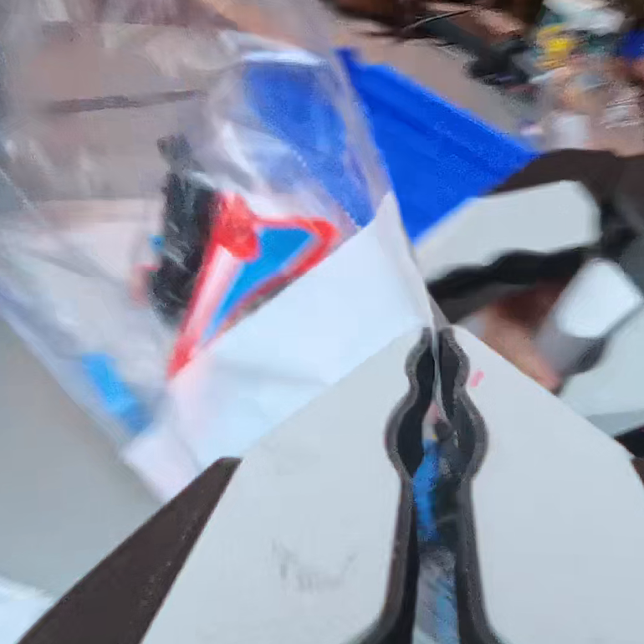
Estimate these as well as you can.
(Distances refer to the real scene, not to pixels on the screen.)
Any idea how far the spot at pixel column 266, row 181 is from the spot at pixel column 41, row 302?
6.6 centimeters
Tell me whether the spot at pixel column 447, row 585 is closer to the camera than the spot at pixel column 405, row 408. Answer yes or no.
No
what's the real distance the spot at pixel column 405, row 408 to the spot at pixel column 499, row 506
2.5 centimeters
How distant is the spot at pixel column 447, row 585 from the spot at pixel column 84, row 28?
14.6 centimeters
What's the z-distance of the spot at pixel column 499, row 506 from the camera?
8.3 centimeters
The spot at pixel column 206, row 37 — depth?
14.4 centimeters
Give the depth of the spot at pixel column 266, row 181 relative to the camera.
15.9 centimeters
